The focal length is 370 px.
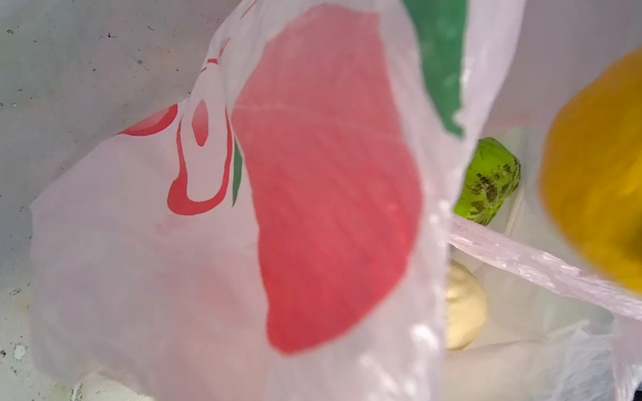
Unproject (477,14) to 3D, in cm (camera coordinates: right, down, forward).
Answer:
(2.1, -2.4, 5.4)

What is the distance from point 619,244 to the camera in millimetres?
90

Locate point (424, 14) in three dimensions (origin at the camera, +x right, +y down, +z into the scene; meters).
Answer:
(0.014, -0.024, 0.055)

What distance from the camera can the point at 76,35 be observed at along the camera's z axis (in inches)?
9.85

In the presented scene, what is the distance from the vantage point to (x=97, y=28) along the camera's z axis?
0.257 meters

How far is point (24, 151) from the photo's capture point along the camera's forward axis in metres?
0.229

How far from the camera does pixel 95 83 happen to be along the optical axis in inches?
9.87

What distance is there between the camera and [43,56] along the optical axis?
0.240 m

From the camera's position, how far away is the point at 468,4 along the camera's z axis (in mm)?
54

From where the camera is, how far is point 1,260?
21.7 cm

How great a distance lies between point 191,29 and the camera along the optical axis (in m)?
0.283

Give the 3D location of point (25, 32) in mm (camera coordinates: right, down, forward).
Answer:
(-202, -107, 238)
